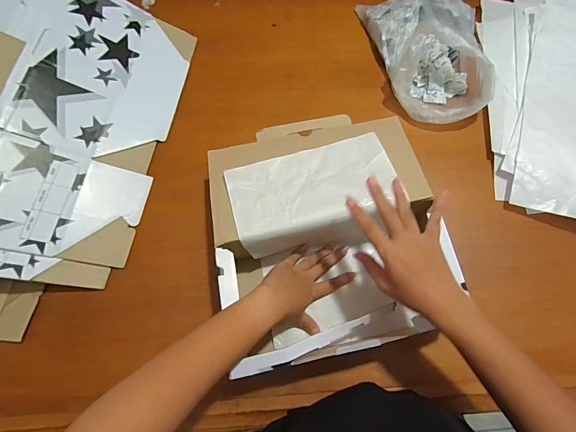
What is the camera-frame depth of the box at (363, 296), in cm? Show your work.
Edges: (217, 288), (450, 235)
True span parallel to the image plane ≈ 31.8 cm
Apparent span = √((450 - 217)² + (288 - 235)²) = 239 px
Focal length ≈ 360 px
Distance from the camera = focal length · true span / apparent span = 360 · 31.8 / 239 = 47.9 cm
